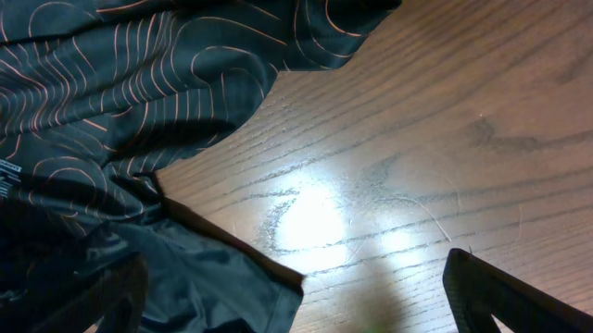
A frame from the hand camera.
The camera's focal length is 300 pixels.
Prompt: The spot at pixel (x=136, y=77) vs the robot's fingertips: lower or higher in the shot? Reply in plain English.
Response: The spot at pixel (x=136, y=77) is higher in the shot.

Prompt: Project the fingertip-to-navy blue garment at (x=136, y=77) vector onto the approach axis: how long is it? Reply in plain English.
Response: Measured along the approach axis, the fingertips are short of the navy blue garment by 13.3 centimetres.

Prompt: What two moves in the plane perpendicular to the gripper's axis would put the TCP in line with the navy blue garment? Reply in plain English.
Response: Lining up the fingers on the navy blue garment means moving them 10.6 centimetres to the left and 4.2 centimetres up.

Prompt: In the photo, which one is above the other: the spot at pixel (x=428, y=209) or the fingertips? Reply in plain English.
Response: The spot at pixel (x=428, y=209) appears above the fingertips in the photo.

